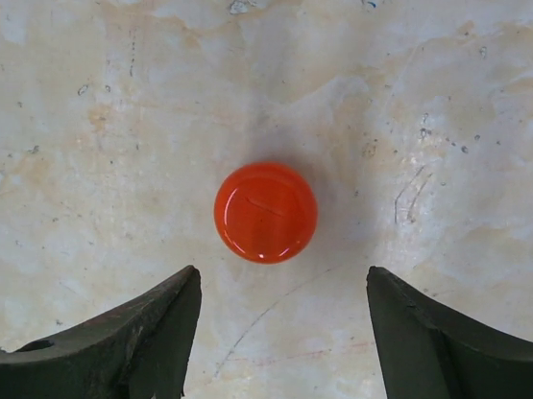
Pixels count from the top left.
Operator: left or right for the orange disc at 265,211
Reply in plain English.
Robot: The side of the gripper that the orange disc at 265,211 is on is the left.
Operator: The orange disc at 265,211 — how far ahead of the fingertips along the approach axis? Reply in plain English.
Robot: Along where the gripper points, the separation between its tips and the orange disc at 265,211 is 3.5 cm.
